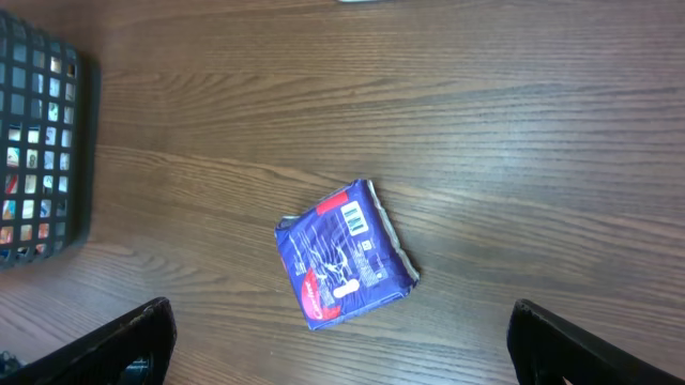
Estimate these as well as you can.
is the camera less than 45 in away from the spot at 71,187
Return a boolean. true
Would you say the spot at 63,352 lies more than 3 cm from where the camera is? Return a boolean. true
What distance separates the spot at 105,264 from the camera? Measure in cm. Its depth is about 58.0 cm.
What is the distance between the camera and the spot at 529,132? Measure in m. Its depth is about 0.352 m.
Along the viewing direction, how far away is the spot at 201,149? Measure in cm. Approximately 50.7 cm.
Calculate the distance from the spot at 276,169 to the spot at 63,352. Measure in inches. Around 15.8 in, point to point.
